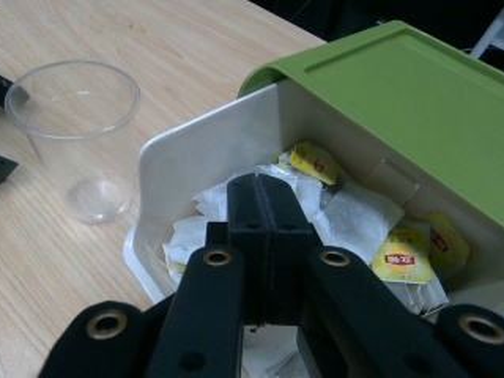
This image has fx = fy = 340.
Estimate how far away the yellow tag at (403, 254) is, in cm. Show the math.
Real span: about 2.5 cm
Opposite edges: (379, 252), (428, 256)
Span in pixels = sqrt((428 - 379)^2 + (256 - 252)^2) = 49 px
Distance from the camera = focal length * real span / span in pixels = 340 * 2.5 / 49 = 17.3 cm
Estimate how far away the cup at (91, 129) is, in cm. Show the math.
Real span: about 9.6 cm
Opposite edges: (50, 64), (132, 195)
Span in pixels = sqrt((132 - 50)^2 + (195 - 64)^2) = 155 px
Distance from the camera = focal length * real span / span in pixels = 340 * 9.6 / 155 = 21.1 cm
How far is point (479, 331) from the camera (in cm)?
5.5
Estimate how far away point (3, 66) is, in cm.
34.9
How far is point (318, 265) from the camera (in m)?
0.072
